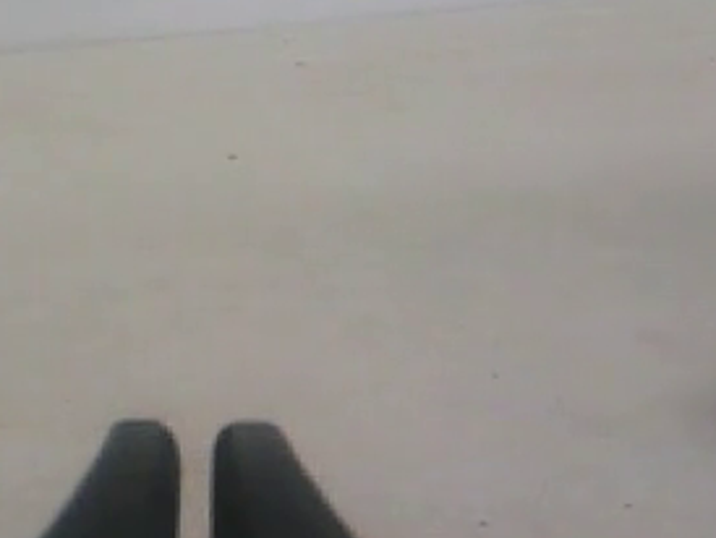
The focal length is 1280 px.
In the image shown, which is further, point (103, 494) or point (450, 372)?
point (450, 372)

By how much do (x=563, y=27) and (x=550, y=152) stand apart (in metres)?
0.140

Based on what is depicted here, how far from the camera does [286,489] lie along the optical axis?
10.3 centimetres

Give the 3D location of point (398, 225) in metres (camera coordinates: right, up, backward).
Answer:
(0.016, 0.018, -0.527)

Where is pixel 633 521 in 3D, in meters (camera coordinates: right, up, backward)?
(0.078, -0.072, -0.387)

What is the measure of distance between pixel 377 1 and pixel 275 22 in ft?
0.185

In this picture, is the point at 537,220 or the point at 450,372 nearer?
the point at 450,372

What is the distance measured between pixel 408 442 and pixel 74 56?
36.3 cm

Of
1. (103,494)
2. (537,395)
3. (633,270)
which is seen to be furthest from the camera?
(633,270)

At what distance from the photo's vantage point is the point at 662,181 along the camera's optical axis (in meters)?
0.551

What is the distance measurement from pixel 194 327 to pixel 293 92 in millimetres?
200

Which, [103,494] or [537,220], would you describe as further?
[537,220]

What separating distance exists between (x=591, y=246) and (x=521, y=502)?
14.6cm

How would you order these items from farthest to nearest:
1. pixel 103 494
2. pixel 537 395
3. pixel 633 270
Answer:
pixel 633 270 → pixel 537 395 → pixel 103 494

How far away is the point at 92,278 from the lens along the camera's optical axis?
1.645ft

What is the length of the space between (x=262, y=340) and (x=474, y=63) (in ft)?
0.824

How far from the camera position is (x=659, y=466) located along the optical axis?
40.7 centimetres

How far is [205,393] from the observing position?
439 millimetres

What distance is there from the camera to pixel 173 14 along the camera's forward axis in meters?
0.687

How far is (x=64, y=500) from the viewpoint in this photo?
0.396 m

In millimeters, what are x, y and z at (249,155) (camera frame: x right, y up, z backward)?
(-49, 52, -582)

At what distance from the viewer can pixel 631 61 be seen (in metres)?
0.653

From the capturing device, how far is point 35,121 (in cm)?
62.1
